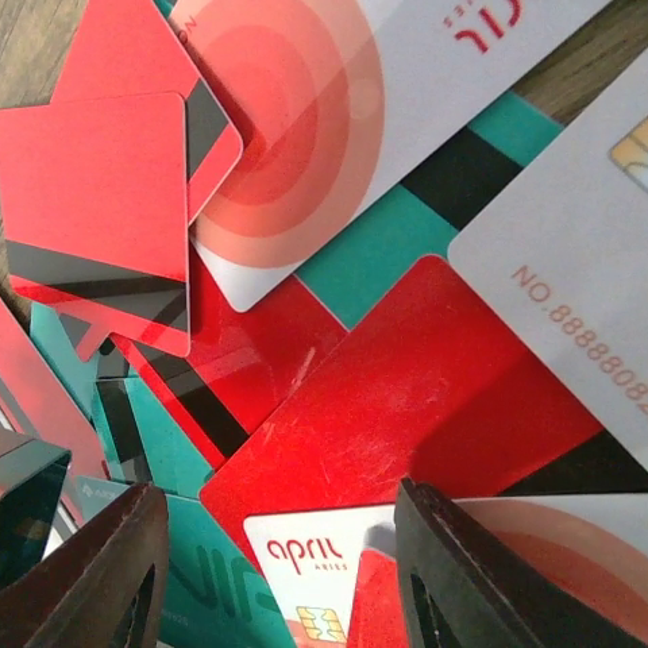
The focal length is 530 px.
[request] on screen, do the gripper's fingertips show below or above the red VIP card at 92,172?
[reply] below
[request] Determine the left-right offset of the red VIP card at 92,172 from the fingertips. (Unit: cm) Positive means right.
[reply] -4
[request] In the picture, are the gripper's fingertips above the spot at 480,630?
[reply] yes
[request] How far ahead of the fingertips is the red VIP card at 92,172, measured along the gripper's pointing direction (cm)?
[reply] 5
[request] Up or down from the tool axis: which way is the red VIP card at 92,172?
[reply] up
